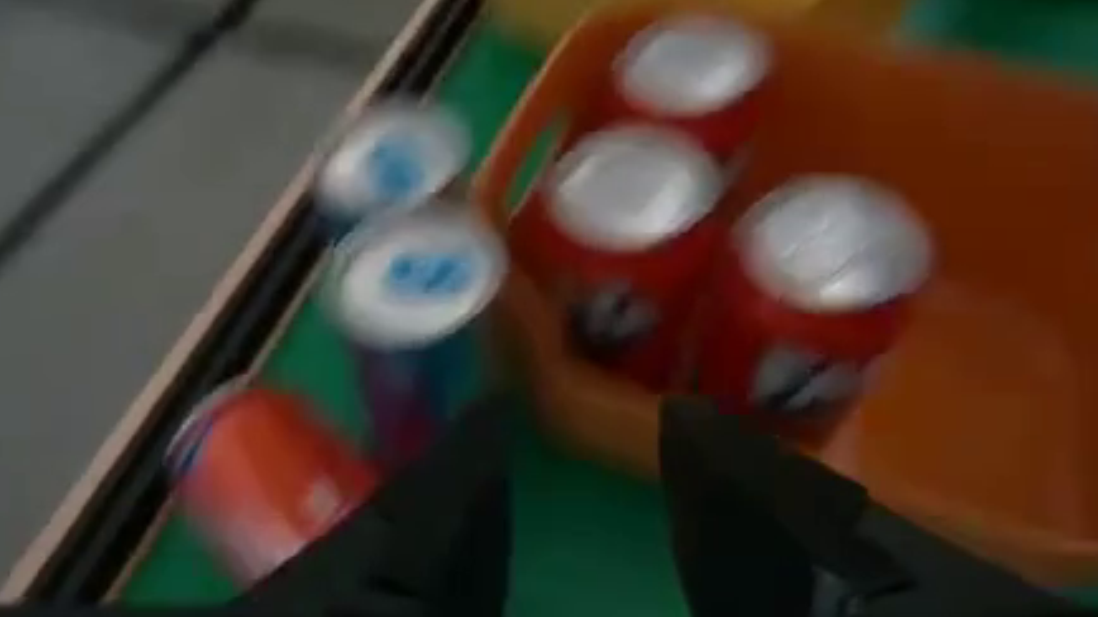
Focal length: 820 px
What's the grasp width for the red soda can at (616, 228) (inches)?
2.7 inches
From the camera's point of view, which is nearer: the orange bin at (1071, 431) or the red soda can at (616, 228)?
the red soda can
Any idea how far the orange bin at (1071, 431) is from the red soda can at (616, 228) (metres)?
0.243 metres
